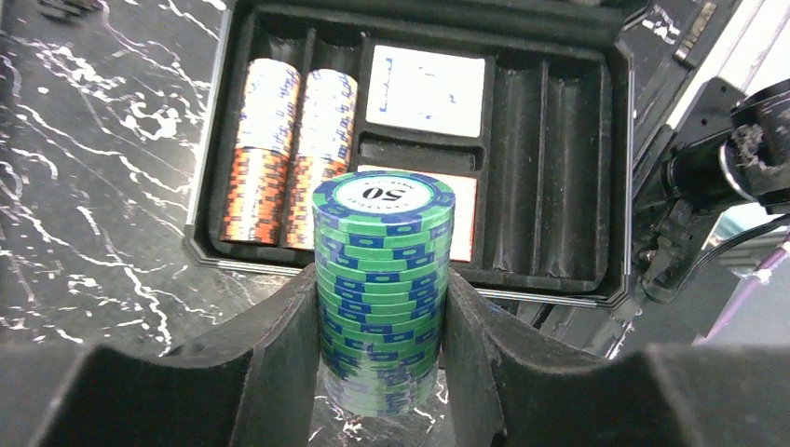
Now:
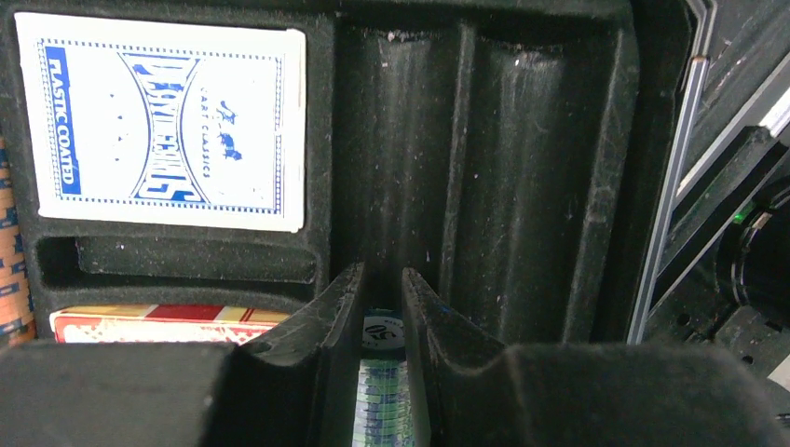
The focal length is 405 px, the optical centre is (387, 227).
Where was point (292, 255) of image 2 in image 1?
[463, 160]
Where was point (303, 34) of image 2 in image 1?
[484, 61]
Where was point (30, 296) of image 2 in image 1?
[350, 158]
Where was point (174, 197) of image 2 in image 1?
[426, 117]
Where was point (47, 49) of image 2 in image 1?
[386, 58]
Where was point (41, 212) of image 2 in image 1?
[366, 119]
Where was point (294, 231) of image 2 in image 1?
[476, 136]
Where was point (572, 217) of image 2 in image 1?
[593, 139]
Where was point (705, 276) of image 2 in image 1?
[658, 188]
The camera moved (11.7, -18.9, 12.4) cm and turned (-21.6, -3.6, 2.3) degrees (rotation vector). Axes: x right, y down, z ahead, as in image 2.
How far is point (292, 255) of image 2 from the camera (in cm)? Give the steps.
Same point in image 1: (463, 160)
Lens distortion: small
Without the rotation = (463, 160) rotated by (21.6, 3.6, -2.3) degrees = (497, -23)
Shift in y = -23 - 255 = -278 px
Pixels from centre = -23 - 227 = -250 px
Depth = (focal length × move down - pixels from centre × move ahead) / shift = (405 × (-18.9) - (-250) × 12.4) / (-278) = (-7654.5 - (-3100)) / (-278) = -4554.5 / (-278) = 16.4 cm
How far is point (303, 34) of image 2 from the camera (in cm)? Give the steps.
Same point in image 1: (484, 61)
Lens distortion: small
Without the rotation = (484, 61) rotated by (21.6, 3.6, -2.3) degrees = (532, -175)
Shift in x = 532 - 303 = 229 px
Pixels from centre = 532 - 387 = 145 px
Depth = (focal length × move right - pixels from centre × move ahead) / shift = (405 × 11.7 - 145 × 12.4) / 229 = (4738.5 - 1798) / 229 = 2940.5 / 229 = 12.8 cm
